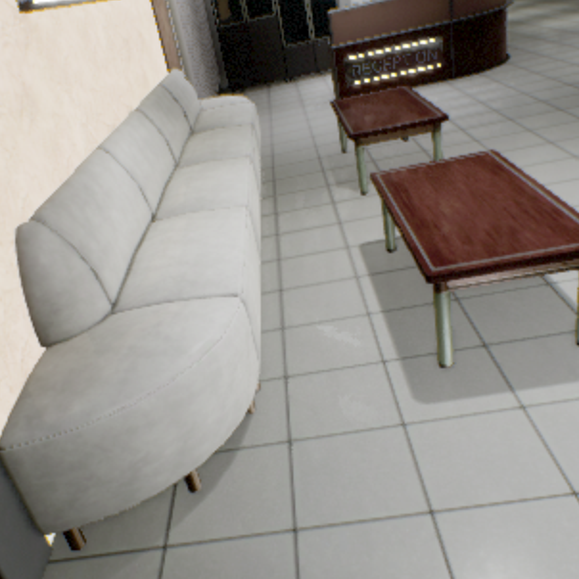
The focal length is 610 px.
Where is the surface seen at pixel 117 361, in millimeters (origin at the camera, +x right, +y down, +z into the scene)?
(-659, 277, 2276)

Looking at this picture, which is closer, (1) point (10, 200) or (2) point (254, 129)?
(1) point (10, 200)

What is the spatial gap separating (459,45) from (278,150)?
10.8 ft

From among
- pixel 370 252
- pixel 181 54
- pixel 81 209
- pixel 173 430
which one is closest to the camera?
pixel 173 430

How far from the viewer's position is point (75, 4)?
12.7 feet

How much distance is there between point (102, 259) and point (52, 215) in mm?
294

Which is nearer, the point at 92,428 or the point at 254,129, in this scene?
the point at 92,428

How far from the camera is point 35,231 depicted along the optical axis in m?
2.49

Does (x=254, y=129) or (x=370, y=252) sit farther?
(x=254, y=129)

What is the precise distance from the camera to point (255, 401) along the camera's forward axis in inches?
118

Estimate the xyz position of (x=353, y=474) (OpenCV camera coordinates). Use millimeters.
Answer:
(249, 749, 2450)

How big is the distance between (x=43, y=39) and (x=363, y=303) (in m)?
2.32

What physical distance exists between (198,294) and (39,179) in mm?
995

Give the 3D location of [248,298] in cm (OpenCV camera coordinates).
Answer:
(-20, 5, 284)

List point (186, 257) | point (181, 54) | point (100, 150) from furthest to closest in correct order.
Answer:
1. point (181, 54)
2. point (100, 150)
3. point (186, 257)

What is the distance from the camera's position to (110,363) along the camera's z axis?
2272 millimetres

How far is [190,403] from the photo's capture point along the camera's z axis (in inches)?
89.7

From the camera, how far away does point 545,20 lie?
12369mm

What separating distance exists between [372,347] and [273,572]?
4.68ft

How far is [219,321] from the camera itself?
2.51m

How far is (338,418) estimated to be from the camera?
278cm

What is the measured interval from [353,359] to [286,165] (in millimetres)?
3895

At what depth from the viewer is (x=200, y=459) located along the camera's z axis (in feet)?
7.82
